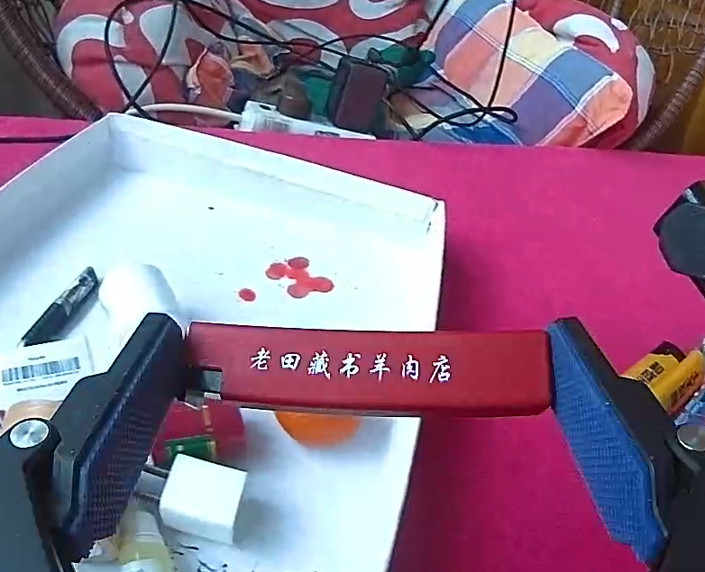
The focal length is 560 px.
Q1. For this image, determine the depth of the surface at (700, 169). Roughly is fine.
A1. 57 cm

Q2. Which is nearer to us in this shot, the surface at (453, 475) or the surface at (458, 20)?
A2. The surface at (453, 475)

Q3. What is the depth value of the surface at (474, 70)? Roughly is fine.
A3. 67 cm

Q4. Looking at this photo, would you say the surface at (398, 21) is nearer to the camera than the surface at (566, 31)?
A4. Nope

